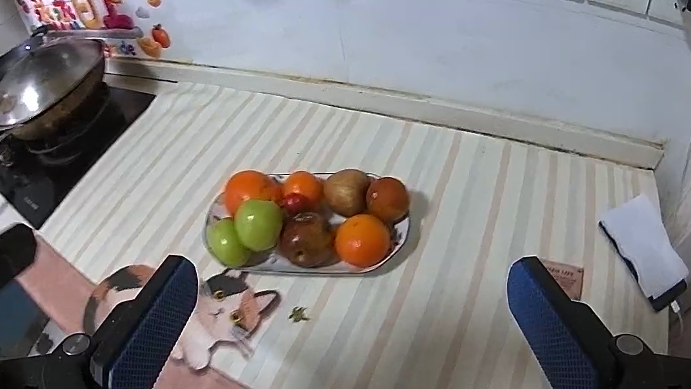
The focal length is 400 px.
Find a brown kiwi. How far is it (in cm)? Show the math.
Location: (346, 191)
Edge pixels: (341, 215), (349, 169)
Span in the image = sqrt((349 - 341)^2 + (215 - 169)^2) = 47 px
Physical span: about 5.9 cm
Distance = focal length * physical span / span in the image = 400 * 5.9 / 47 = 50.2 cm
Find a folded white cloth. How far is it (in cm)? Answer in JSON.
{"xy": [644, 246], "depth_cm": 41.4}
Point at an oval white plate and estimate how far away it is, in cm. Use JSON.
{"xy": [404, 233], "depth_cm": 48.0}
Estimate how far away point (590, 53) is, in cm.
46.4
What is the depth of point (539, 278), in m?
0.098
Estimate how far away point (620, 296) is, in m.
0.393
